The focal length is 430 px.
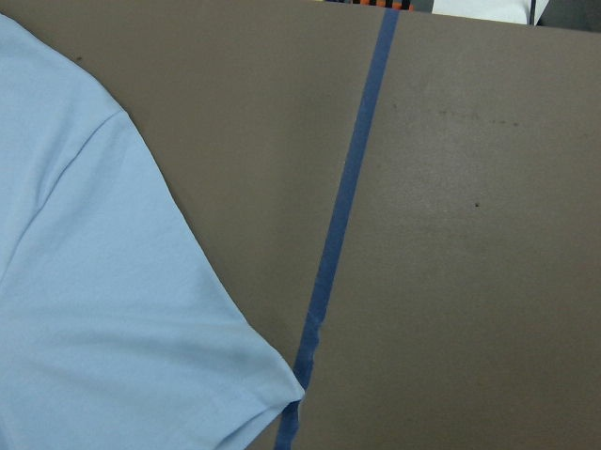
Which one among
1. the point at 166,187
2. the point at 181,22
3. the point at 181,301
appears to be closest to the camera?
the point at 181,301

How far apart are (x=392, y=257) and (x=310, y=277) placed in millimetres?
48

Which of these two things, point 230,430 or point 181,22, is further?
point 181,22

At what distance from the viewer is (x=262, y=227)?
262 millimetres

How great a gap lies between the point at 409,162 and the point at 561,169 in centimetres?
8.8

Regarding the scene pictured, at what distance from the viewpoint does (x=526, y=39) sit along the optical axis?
0.287m

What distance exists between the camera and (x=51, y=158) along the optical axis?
11.49 inches

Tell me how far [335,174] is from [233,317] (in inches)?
4.14

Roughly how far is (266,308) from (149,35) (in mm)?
225

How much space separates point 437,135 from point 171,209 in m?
0.172

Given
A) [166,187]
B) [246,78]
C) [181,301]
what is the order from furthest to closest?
[246,78] > [166,187] > [181,301]

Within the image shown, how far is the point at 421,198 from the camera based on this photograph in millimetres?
258

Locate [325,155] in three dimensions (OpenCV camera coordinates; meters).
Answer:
(0.016, -0.044, 0.274)

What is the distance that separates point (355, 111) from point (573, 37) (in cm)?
15.3

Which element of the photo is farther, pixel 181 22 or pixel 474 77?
pixel 181 22

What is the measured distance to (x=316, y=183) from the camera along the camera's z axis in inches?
10.56

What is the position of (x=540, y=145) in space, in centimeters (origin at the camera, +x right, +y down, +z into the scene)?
(14.4, -4.8, 26.1)

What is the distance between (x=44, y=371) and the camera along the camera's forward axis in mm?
246

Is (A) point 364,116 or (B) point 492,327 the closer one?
(B) point 492,327

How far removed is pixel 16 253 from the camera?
0.271 m

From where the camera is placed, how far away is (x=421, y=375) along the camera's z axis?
0.225 meters

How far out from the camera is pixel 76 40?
329 mm

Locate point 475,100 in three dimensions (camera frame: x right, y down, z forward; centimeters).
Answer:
(11.1, -7.9, 27.6)
